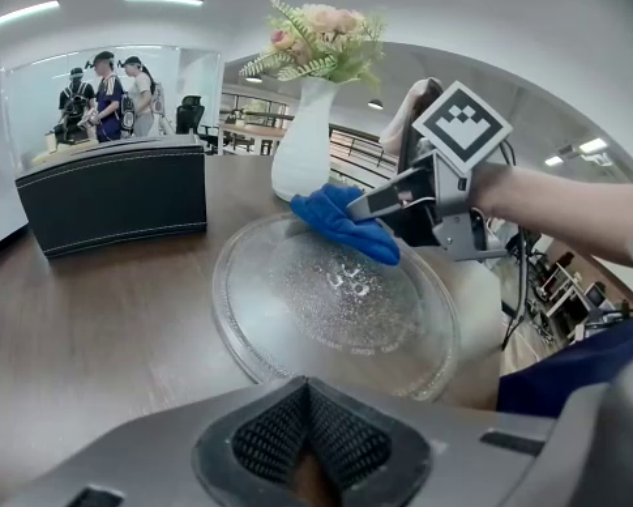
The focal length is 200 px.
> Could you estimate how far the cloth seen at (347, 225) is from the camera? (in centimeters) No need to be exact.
23 cm
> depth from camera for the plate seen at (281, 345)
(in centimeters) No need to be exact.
13 cm
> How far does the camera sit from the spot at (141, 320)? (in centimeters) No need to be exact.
11 cm
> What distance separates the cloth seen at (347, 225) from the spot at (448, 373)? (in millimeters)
183 mm
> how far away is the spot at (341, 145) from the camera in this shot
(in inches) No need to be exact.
102 in
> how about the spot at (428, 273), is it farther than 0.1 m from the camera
Yes
